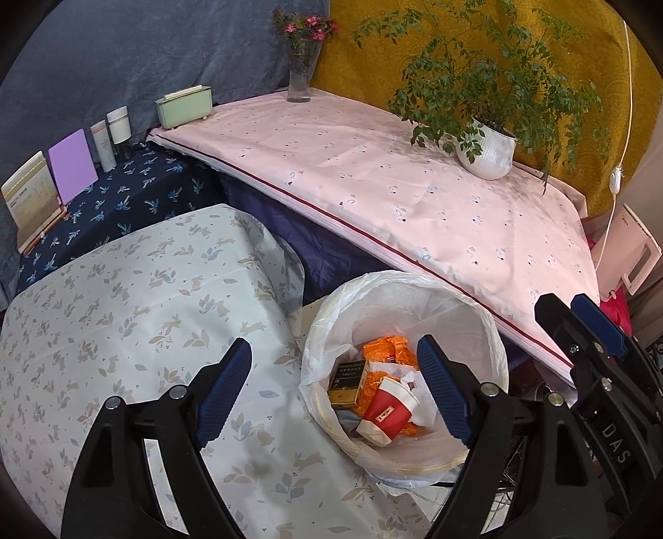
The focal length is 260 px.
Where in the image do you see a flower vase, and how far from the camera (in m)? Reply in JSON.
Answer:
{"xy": [299, 79], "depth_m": 0.806}

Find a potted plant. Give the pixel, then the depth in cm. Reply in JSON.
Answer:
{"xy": [489, 151], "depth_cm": 47.4}

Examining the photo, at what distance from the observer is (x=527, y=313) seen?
10.72 inches

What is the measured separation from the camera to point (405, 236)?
341 mm

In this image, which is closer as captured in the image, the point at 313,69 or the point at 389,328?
the point at 389,328

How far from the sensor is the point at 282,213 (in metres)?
0.69

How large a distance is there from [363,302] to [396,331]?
0.390 ft

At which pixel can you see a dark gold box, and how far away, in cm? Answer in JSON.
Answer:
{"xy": [348, 384], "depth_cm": 36.2}

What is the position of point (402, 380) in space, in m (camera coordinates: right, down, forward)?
(0.113, 0.177, 0.370)

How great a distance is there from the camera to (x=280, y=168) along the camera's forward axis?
426 millimetres

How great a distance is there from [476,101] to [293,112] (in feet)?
1.90

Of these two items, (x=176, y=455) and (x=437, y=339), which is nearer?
(x=176, y=455)

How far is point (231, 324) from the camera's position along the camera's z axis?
0.27 meters

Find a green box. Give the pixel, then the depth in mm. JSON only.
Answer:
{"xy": [185, 106], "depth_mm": 594}

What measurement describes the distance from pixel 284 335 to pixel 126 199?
22.80 inches

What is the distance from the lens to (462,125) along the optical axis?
1.660 feet

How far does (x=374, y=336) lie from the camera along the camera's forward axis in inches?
16.46

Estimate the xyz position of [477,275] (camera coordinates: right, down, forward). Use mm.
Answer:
(201, 8, 311)

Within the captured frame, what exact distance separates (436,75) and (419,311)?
1.713 feet

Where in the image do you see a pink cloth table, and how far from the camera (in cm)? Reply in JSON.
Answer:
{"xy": [394, 178], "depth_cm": 46.7}

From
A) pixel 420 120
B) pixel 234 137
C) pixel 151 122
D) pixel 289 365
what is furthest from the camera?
pixel 151 122

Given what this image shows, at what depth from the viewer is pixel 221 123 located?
2.137 ft

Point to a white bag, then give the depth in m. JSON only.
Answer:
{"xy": [477, 315], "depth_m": 0.298}
